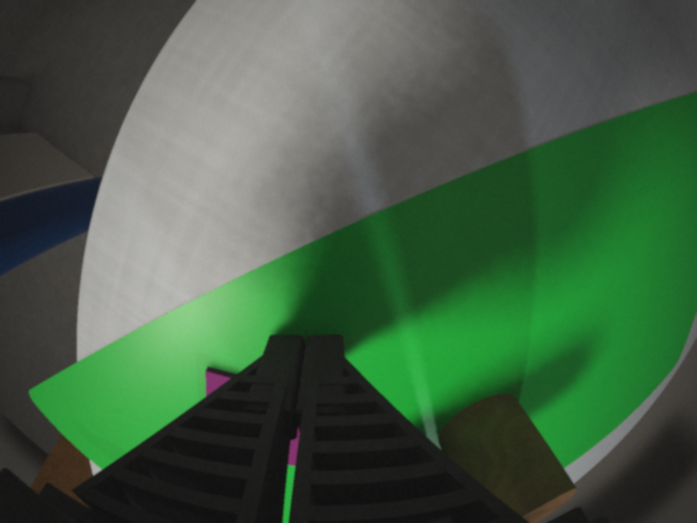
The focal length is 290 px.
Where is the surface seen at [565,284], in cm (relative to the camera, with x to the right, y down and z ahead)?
(8.2, 0.9, 8.7)

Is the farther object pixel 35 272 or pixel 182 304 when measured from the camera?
pixel 35 272

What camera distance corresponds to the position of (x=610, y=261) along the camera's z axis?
87mm

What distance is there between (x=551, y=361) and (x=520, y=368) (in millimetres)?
20

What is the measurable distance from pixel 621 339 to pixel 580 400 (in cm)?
4.5

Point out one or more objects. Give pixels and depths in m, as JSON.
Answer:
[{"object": "cylinder", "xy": [507, 456], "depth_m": 0.074}]

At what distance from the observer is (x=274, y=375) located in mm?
63

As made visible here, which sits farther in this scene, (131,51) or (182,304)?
(131,51)

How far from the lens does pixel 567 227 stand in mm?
78

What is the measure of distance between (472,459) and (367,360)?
59 mm

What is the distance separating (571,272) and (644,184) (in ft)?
0.20

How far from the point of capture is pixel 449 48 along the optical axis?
5.7 centimetres

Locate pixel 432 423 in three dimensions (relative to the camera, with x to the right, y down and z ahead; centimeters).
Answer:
(3.5, 6.8, 10.4)

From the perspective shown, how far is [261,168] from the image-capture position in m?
0.07

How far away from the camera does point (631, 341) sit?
11.2 cm

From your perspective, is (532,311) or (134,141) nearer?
(134,141)

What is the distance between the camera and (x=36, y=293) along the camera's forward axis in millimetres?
943

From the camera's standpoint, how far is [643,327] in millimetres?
110
